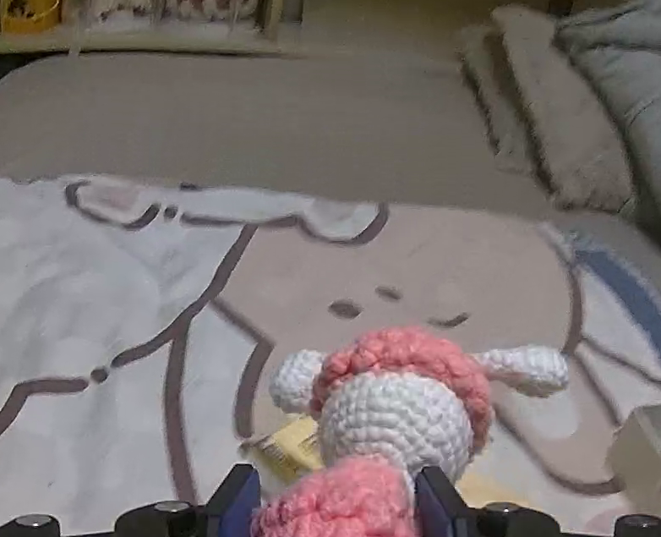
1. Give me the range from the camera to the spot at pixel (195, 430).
~35.1 cm
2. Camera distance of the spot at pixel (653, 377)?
~45.3 cm
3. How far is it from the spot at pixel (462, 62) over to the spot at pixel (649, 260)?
~56.2 cm
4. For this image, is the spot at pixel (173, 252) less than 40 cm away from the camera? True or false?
False
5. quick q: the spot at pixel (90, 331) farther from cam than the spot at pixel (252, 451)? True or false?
True
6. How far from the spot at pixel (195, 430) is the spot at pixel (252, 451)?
~5.1 cm
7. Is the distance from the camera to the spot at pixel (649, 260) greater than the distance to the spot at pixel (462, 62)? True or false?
False
